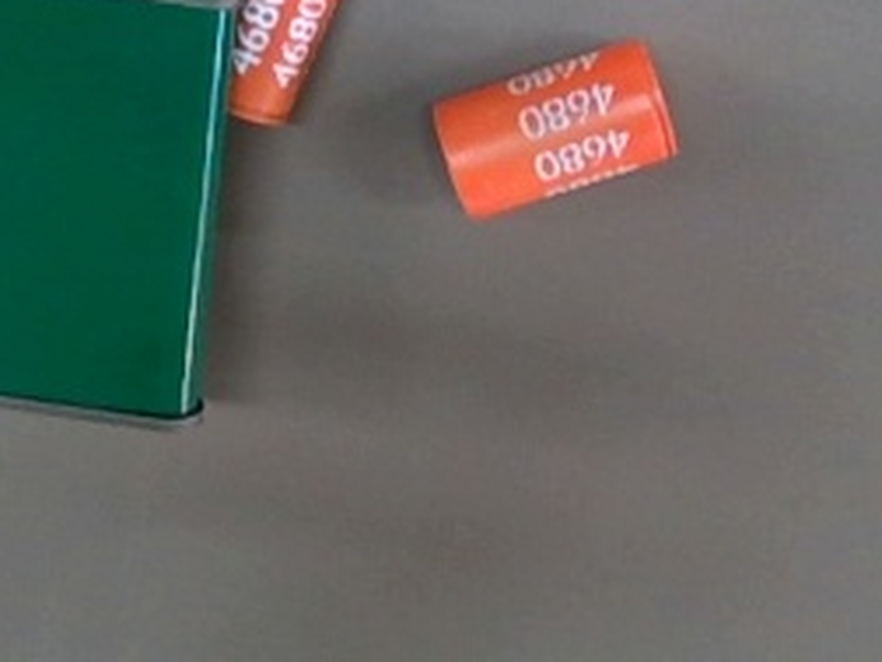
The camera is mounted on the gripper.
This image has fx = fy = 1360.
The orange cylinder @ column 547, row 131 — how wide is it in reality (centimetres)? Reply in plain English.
The true width of the orange cylinder @ column 547, row 131 is 4.6 centimetres.
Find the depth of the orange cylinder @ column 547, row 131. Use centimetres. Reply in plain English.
The distance between the lens and the orange cylinder @ column 547, row 131 is 48.8 centimetres.
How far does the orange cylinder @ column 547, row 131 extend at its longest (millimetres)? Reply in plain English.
Based on the photo, the length of the orange cylinder @ column 547, row 131 is estimated at 81 millimetres.
